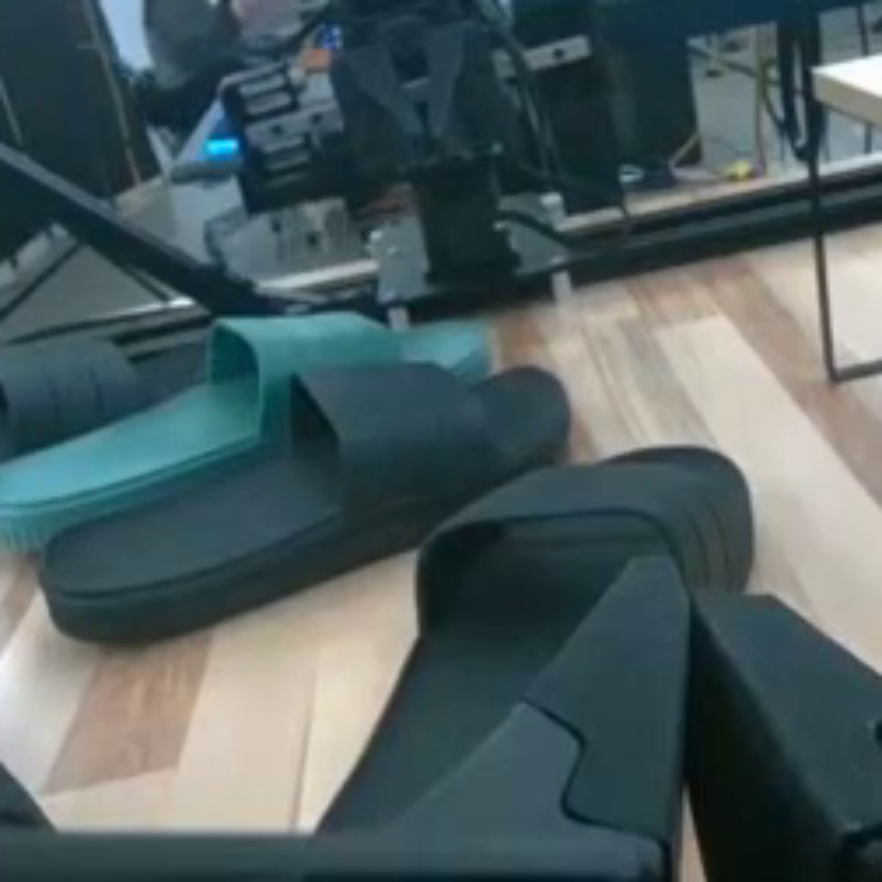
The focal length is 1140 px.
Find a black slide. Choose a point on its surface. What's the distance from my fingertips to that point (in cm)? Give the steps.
Where the fingertips would meet: pixel (681, 594), depth ~ 10.9 cm
Black slide: pixel (407, 435), depth ~ 46.8 cm
Ahead = object depth - fingertip depth = 46.8 - 10.9 = 35.9 cm
Right of the fingertips ~ -7.8 cm
Down from the fingertips ~ -0.4 cm
Straight-line distance = sqrt(ahead**2 + right**2 + down**2) = sqrt(35.9**2 + (-7.8)**2 + (-0.4)**2) = 36.7 cm
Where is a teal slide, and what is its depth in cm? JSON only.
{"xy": [120, 467], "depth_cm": 53.7}
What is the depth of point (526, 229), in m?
0.770
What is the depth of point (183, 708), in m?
0.402
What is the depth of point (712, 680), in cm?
8.5
